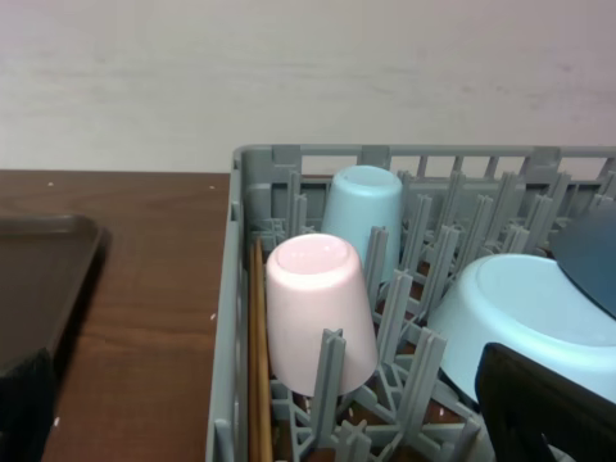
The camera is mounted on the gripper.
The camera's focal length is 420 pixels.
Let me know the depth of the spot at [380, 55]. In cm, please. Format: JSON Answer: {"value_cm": 53.7}
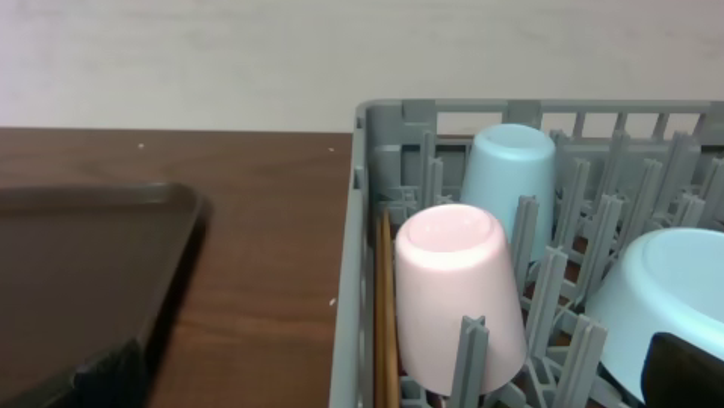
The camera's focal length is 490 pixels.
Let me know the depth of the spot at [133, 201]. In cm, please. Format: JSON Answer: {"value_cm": 48.2}
